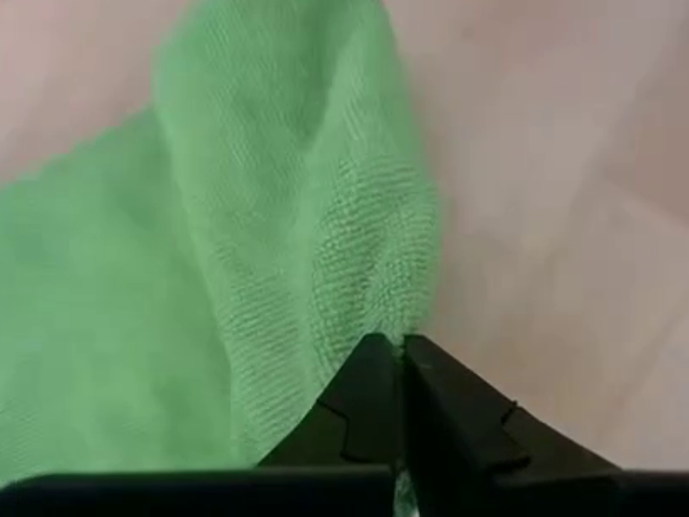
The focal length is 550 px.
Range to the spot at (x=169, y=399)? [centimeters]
19.6
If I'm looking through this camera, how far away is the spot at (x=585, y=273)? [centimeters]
18.1
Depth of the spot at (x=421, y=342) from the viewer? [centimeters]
10.3
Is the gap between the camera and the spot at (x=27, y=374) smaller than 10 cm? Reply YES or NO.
NO
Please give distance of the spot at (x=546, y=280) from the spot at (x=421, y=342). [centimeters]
9.7
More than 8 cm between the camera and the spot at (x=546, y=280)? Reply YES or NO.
YES
